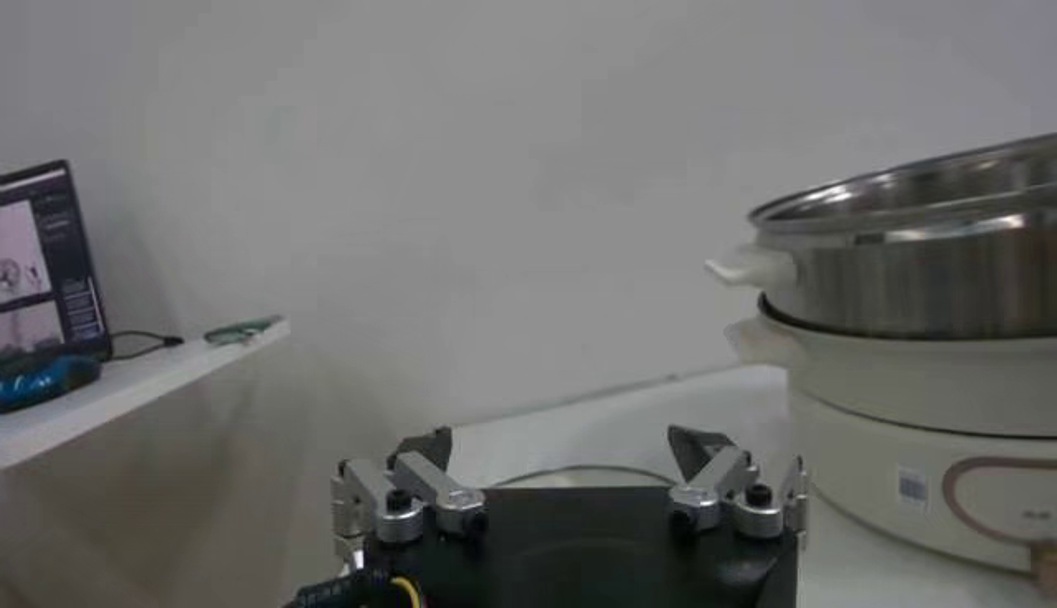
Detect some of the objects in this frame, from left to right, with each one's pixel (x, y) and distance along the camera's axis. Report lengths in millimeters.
1. black laptop: [50, 294]; 670 mm
2. white electric cooker: [909, 313]; 294 mm
3. stainless steel steamer pot: [963, 245]; 266 mm

